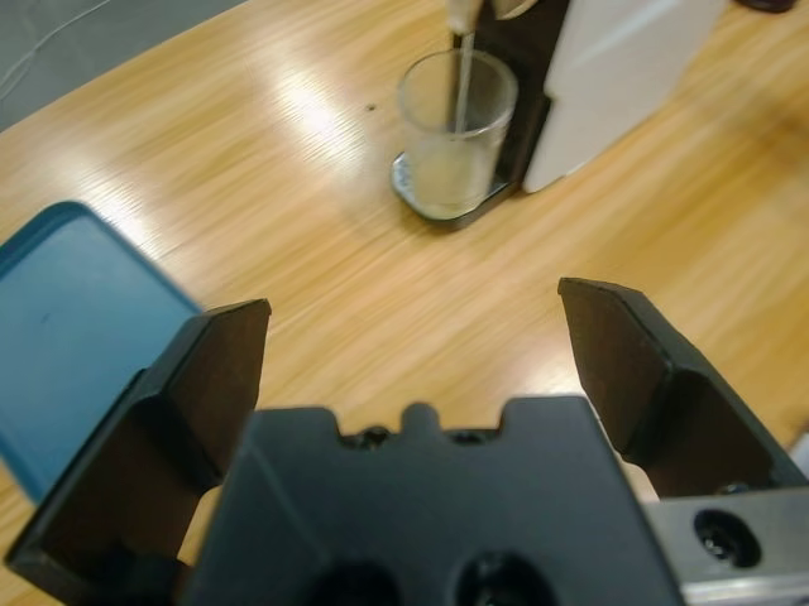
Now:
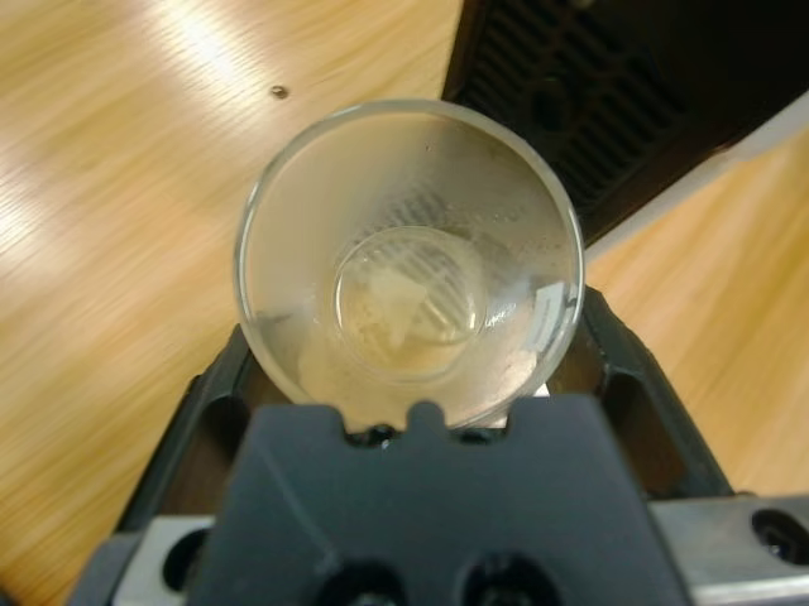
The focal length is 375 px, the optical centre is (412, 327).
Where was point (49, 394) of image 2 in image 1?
[248, 244]
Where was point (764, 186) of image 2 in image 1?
[683, 148]
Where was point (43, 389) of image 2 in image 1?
[245, 241]
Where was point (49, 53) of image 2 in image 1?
[251, 93]
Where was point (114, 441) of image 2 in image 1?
[276, 265]
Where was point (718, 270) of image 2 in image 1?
[635, 198]
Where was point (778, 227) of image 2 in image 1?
[691, 173]
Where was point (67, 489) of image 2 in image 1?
[253, 284]
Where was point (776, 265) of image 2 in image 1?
[686, 196]
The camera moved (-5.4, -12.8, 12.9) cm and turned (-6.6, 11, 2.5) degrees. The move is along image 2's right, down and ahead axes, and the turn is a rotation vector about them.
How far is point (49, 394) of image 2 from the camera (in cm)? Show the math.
Same point in image 1: (248, 244)
Lens distortion: small
With the camera's turn undone = (248, 244) rotated by (6.6, -11, -2.5) degrees = (140, 195)
Parallax in y = 195 − 394 = -199 px
Pixels from centre = 195 − 327 = -132 px
Depth = (focal length × move down − pixels from centre × move ahead) / parallax = (375 × (-12.8) − (-132) × 12.9) / (-199) = (-4800 − (-1702.8)) / (-199) = -3097.2 / (-199) = 15.6 cm
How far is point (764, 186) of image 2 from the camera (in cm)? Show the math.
Same point in image 1: (683, 148)
Lens distortion: small
With the camera's turn undone = (683, 148) rotated by (6.6, -11, -2.5) degrees = (590, 105)
Parallax in x = 590 − 764 = -174 px
Pixels from centre = 590 − 412 = 178 px
Depth = (focal length × move right − pixels from centre × move ahead) / parallax = (375 × (-5.4) − 178 × 12.9) / (-174) = (-2025 − 2296.2) / (-174) = -4321.2 / (-174) = 24.8 cm
